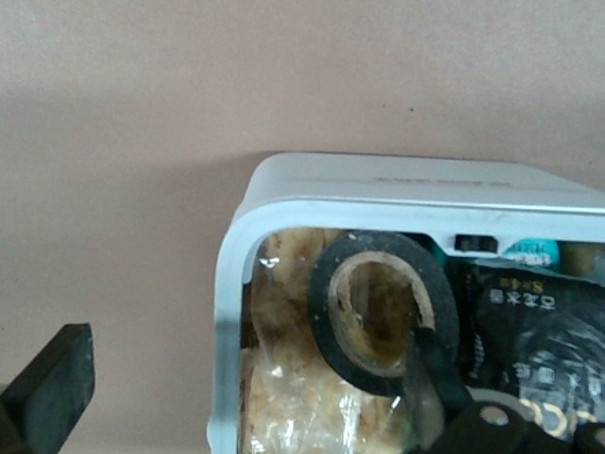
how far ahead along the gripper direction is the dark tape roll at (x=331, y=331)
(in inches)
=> 0.4in
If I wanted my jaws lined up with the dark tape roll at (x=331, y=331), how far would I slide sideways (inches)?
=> right by 1.0in
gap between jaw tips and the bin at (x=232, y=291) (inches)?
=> 1.1in
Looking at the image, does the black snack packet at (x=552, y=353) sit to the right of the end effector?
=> yes
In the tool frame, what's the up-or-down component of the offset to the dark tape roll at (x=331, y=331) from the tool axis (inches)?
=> up by 0.2in
